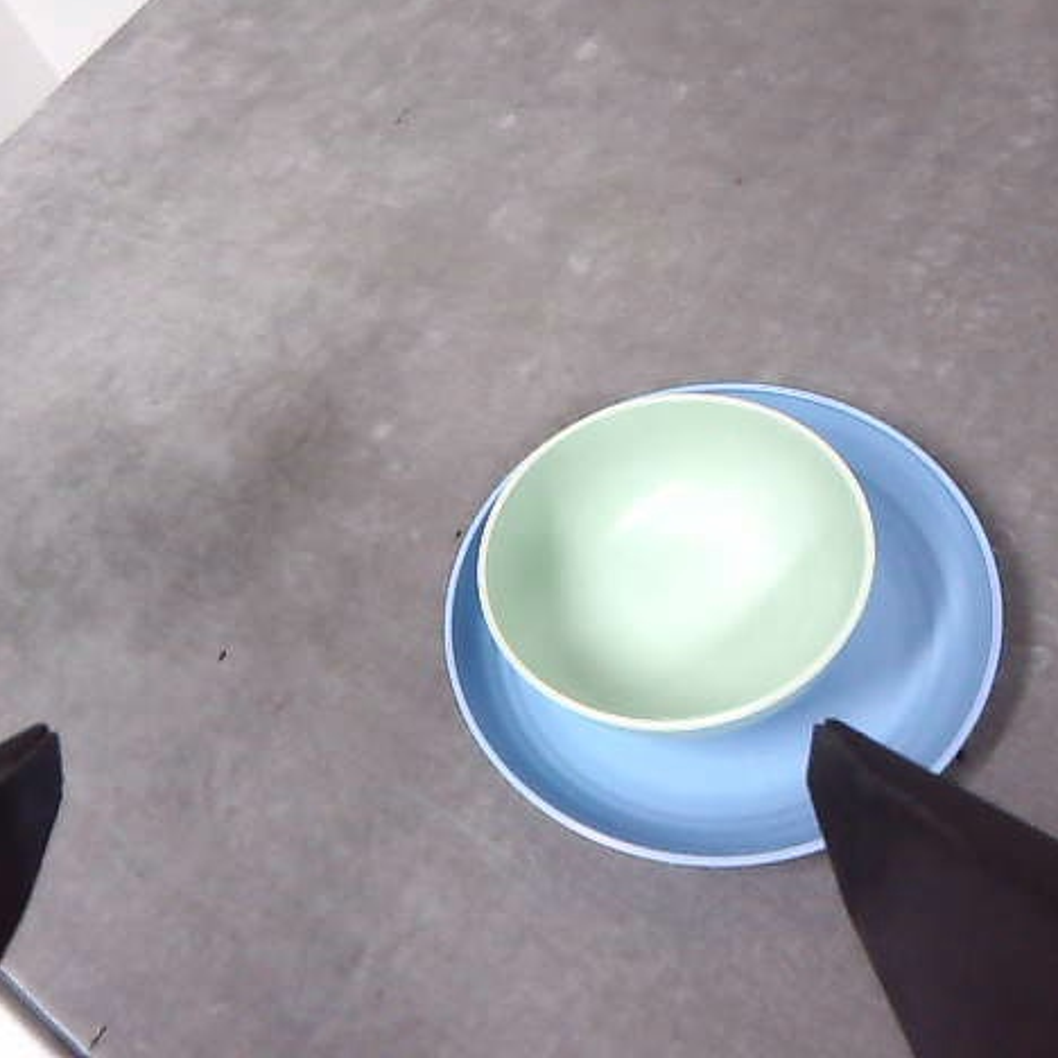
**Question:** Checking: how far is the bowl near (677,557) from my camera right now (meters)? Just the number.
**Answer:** 0.425

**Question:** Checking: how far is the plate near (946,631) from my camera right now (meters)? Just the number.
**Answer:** 0.368

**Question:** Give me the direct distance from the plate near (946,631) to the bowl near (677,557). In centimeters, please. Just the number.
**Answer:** 10.3

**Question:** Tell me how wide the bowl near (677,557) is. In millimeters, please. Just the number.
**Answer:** 140

